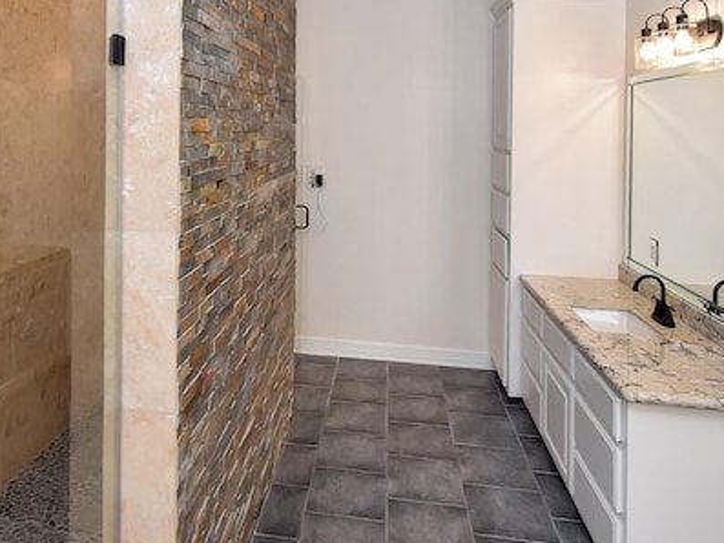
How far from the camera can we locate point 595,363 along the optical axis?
2.51 metres

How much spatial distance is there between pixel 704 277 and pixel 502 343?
144cm

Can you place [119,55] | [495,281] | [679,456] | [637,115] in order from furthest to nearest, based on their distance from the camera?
[495,281] → [637,115] → [679,456] → [119,55]

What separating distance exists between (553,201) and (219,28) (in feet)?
8.37

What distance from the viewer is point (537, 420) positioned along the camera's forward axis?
11.8ft

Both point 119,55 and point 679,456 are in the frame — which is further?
point 679,456

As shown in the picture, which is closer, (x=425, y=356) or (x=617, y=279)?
(x=617, y=279)

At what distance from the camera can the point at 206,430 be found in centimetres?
183

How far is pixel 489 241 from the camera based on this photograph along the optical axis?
14.9 feet

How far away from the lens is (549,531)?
2.79 m

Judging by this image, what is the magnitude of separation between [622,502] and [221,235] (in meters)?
1.62

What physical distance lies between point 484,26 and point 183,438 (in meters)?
3.67

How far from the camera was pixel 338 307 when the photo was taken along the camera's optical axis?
472cm

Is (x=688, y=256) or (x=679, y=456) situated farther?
(x=688, y=256)

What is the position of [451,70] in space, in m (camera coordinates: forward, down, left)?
(4.43, -1.38, -0.60)

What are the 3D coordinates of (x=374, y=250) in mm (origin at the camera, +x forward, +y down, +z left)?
(4648, -154, -79)

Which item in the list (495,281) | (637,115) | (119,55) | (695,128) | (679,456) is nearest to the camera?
(119,55)

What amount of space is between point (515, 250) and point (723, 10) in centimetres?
158

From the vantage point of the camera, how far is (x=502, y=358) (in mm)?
4144

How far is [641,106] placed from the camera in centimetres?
351

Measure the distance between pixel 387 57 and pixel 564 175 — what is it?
148cm

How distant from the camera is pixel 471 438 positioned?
3.59 meters

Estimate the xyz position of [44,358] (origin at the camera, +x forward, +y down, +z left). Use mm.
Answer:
(1564, 221, 806)
